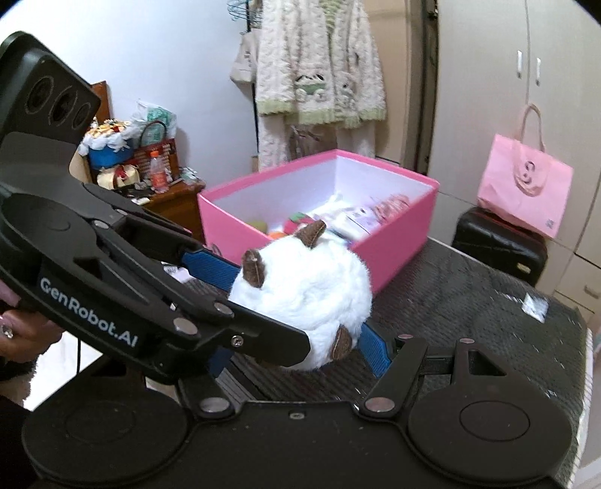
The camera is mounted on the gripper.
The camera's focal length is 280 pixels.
straight-line distance the box at (394, 241) to the fluffy robe at (319, 75) (m): 0.819
d(the spot at (138, 109), the cluttered wooden stand at (169, 196)) (m): 0.504
the spot at (335, 264) distance from the spot at (283, 100) (m): 0.867
proximity winner the spot at (472, 355) vs the fluffy robe at (319, 75): spot at (472, 355)
closer to viewer the cluttered wooden stand at (169, 196) vs the spot at (335, 264): spot at (335, 264)
the box at (394, 241) camera depth (m): 0.311
